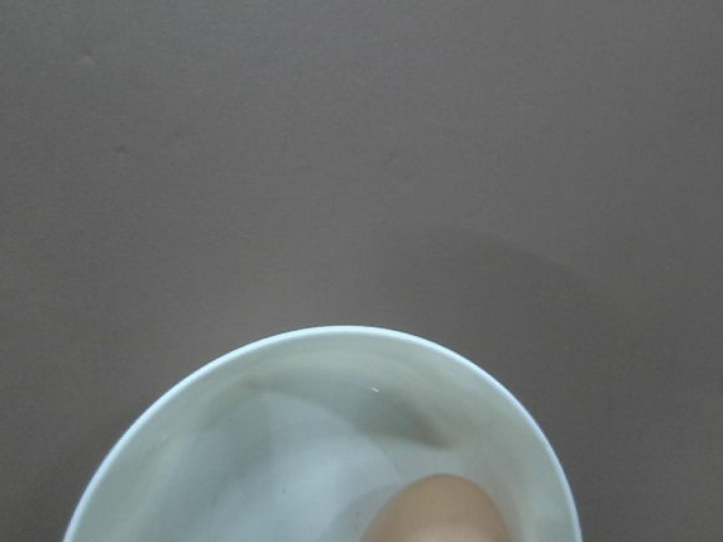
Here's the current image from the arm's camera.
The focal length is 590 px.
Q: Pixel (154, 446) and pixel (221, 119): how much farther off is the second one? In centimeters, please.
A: Pixel (221, 119) is 2.7cm farther back.
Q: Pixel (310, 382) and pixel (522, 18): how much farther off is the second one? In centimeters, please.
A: Pixel (522, 18) is 3.2cm farther back.
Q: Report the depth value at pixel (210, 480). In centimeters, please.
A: I'd say 15.6cm.
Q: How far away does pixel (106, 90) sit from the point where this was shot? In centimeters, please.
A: That's 16.6cm.
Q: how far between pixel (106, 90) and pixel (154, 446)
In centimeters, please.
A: About 9.9cm.
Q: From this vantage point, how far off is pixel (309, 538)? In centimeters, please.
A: Maybe 16.3cm.
